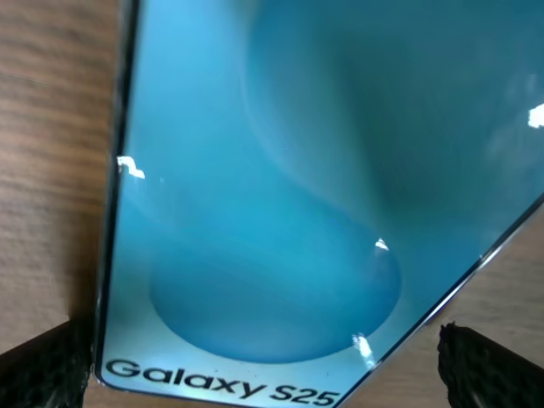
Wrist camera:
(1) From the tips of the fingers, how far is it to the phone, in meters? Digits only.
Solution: 0.059
